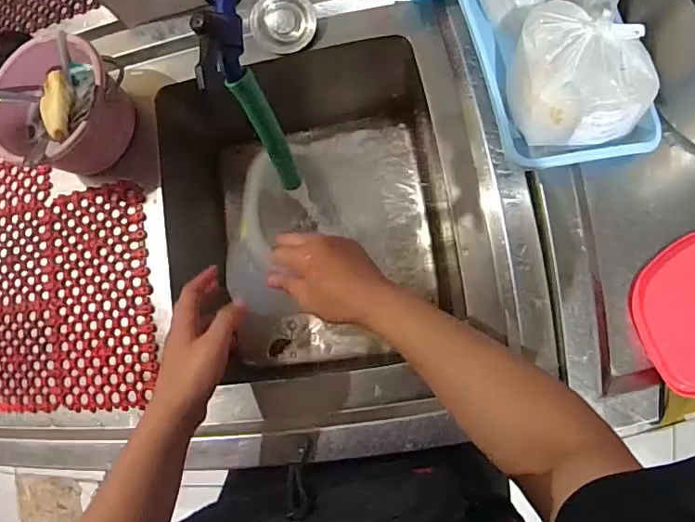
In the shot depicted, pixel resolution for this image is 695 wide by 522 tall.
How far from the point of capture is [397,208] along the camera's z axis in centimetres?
93.3

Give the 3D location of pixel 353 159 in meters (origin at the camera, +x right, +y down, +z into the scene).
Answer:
(0.012, -0.166, 0.939)

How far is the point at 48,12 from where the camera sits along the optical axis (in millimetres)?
746

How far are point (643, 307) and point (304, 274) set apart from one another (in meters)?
0.39

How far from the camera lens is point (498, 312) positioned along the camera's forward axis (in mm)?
640

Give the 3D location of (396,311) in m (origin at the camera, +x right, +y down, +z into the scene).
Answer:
(0.046, 0.047, 0.532)

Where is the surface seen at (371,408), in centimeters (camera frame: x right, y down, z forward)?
(3.2, 16.7, 64.0)

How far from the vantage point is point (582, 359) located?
1.923 feet

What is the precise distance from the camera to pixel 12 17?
2.501 feet

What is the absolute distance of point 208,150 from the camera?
938 mm

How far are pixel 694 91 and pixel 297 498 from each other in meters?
0.59

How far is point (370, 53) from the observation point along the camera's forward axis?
933mm

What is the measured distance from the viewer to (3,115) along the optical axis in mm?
602

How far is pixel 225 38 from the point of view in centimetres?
37.5
